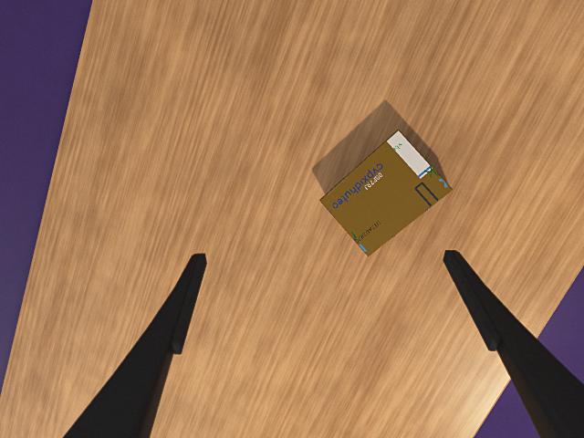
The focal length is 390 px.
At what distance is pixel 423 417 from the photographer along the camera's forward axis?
1.219 ft

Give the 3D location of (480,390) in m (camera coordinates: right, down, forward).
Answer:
(0.170, 0.154, 0.353)

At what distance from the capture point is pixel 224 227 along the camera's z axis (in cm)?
40.4

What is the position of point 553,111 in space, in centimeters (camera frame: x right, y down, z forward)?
(20.5, -8.4, 30.6)

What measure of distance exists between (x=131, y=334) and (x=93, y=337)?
0.190ft

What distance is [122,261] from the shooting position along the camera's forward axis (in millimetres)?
449

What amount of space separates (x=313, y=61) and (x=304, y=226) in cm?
15.2

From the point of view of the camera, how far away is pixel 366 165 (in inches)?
12.72

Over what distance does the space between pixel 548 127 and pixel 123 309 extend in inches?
18.23

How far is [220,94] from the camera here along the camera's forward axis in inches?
15.14

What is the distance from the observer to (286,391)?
1.347 feet

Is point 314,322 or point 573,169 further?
point 314,322

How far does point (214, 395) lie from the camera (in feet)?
1.437

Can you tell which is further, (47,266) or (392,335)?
(47,266)

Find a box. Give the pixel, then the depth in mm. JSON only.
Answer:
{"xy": [385, 193], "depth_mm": 322}

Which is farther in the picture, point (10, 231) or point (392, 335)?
point (10, 231)

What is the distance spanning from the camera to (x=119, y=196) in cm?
43.7

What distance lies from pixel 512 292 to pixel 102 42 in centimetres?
46.9
